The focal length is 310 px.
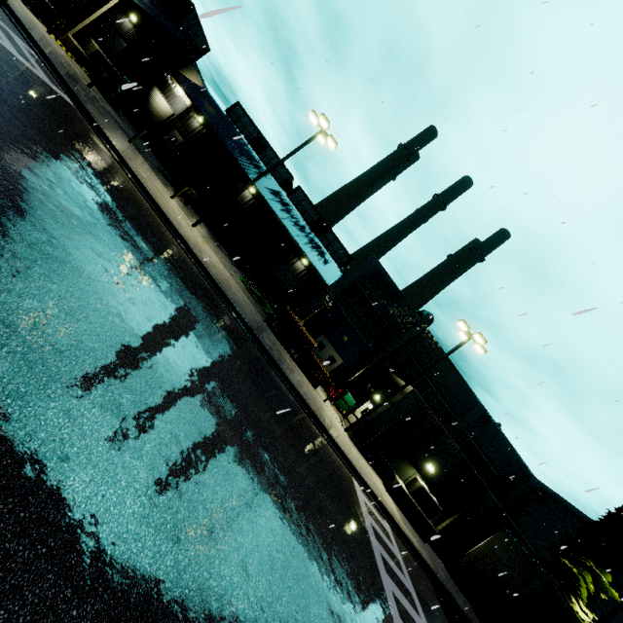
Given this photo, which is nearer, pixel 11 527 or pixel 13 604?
pixel 13 604

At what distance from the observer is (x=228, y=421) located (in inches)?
269

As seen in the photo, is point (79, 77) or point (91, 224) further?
point (79, 77)

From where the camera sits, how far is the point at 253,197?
111ft

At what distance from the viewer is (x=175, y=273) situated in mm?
10547

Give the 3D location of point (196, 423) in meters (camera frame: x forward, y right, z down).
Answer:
(5.62, -2.08, 2.03)

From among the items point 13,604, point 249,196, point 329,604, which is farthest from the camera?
point 249,196

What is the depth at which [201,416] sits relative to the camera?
19.6 feet

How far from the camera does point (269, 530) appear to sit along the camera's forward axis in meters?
5.47

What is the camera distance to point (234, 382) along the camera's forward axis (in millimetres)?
8695

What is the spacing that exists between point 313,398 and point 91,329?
44.2 feet

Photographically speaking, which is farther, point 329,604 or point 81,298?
point 329,604

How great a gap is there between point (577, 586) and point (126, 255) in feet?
108

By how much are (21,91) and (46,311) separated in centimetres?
916

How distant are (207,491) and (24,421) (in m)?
2.65

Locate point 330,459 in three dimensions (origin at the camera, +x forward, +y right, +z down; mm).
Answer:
(12562, 766, 5987)

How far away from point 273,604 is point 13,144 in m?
9.59

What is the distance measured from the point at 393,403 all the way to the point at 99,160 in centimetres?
1853

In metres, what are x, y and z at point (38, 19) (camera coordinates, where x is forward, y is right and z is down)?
(18.25, -16.00, -17.08)

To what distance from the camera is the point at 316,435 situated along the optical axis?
13.2 meters

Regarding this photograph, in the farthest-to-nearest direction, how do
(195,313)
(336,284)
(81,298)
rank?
1. (336,284)
2. (195,313)
3. (81,298)

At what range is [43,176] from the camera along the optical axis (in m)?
6.64

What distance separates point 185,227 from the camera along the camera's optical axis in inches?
647
